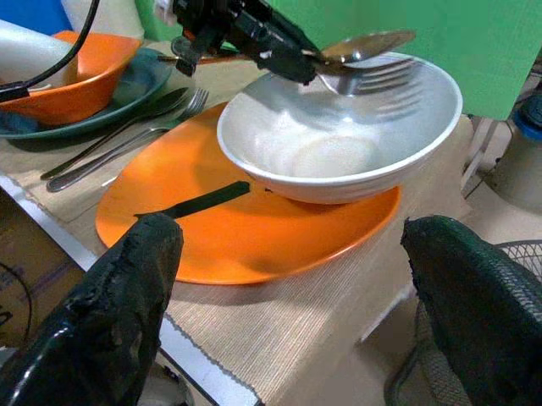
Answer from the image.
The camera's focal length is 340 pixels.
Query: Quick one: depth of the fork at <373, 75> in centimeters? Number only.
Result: 25.0
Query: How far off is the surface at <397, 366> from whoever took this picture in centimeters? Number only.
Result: 78.0
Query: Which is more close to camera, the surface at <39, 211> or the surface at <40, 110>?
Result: surface at <39, 211>
